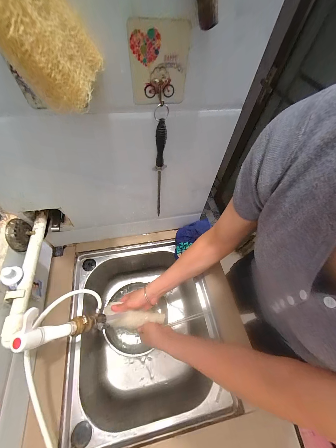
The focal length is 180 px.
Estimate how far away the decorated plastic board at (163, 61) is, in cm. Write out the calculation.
Edges: (156, 18), (156, 103)
True span ≈ 11.2 cm
Apparent span = 103 - 18 = 85 px
Distance = focal length * true span / apparent span = 180 * 11.2 / 85 = 23.7 cm
